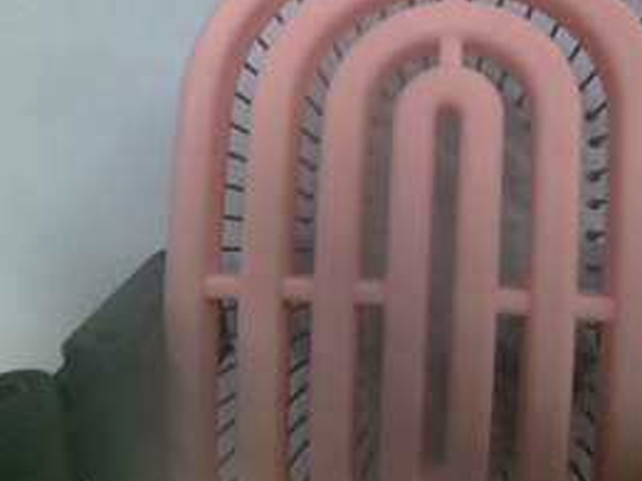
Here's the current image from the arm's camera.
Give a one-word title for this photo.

Hairbrush

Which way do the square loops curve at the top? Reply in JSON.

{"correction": "The loops are not square; they have rounded, arched tops."}

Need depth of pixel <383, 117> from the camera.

The range from the camera to pixel <383, 117> is 7.0 cm.

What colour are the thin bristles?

Dark grey or black

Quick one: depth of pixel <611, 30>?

The distance from the camera to pixel <611, 30> is 6.2 cm.

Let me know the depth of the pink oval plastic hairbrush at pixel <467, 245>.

The depth of the pink oval plastic hairbrush at pixel <467, 245> is 6.3 cm.

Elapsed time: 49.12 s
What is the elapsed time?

49.12 s

